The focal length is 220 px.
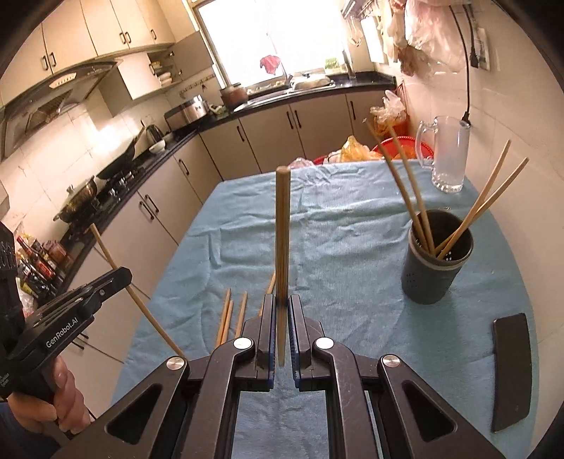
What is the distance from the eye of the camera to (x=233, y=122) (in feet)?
4.382

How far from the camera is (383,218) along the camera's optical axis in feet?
1.167

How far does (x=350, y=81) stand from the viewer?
3.789 feet

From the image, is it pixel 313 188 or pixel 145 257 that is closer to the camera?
pixel 313 188

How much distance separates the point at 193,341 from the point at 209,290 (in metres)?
0.098

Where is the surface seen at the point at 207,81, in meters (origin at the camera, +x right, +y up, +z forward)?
(-0.652, 1.512, 1.512)

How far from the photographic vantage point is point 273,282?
0.333m

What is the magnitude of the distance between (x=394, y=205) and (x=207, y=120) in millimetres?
1646

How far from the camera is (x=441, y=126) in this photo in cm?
27.5

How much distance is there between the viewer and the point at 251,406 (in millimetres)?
214

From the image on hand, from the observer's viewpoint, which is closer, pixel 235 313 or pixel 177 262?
pixel 235 313

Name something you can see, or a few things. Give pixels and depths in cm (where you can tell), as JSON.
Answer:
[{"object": "glass mug", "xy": [448, 155]}, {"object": "dark chopstick holder", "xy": [432, 279], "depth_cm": 19.5}, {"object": "worktop", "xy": [353, 226], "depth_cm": 36.7}]

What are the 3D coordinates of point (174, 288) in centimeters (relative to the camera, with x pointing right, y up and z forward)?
(-20.5, -8.9, 39.1)

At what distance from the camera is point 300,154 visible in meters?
1.454

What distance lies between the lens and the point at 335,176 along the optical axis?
0.488 metres

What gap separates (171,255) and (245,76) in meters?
1.696

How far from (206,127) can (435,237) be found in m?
1.638

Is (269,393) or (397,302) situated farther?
(397,302)
